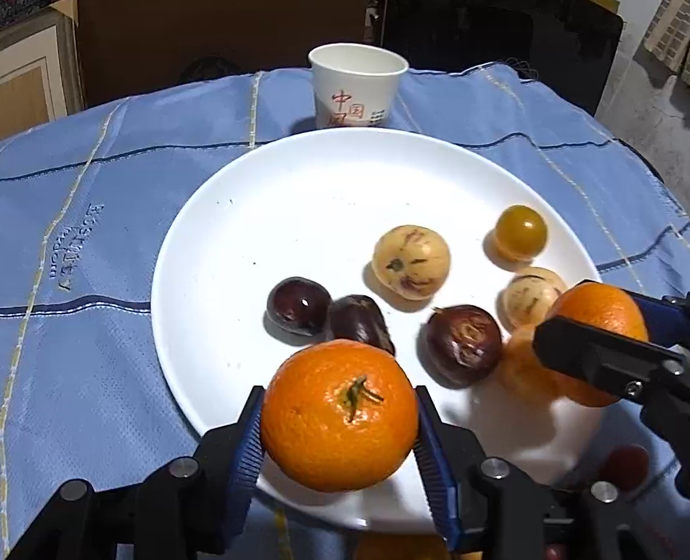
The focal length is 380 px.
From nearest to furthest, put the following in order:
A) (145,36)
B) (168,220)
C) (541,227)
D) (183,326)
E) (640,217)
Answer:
(183,326)
(541,227)
(168,220)
(640,217)
(145,36)

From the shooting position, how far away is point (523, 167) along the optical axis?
0.313 metres

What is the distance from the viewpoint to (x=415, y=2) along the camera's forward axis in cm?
84.5

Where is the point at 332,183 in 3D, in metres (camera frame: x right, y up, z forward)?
(-0.009, 0.066, 0.255)

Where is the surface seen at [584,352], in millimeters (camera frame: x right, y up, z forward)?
(75, -21, 100)

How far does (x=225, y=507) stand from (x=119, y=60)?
1.149 meters

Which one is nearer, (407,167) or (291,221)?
(291,221)

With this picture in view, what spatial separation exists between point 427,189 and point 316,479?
223mm

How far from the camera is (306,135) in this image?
0.251 metres

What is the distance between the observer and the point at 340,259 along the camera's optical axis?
223 millimetres

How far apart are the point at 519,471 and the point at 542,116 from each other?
0.477m

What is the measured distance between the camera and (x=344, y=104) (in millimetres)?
251

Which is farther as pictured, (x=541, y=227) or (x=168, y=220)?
(x=168, y=220)

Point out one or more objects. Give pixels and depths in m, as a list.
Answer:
- plate [282, 204]: 0.239 m
- tangerine [338, 414]: 0.088 m

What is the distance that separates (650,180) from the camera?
1.131 ft

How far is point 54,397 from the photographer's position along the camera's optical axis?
0.153m

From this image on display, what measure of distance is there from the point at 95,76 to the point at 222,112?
84.6 centimetres

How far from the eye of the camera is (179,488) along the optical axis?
0.212 ft
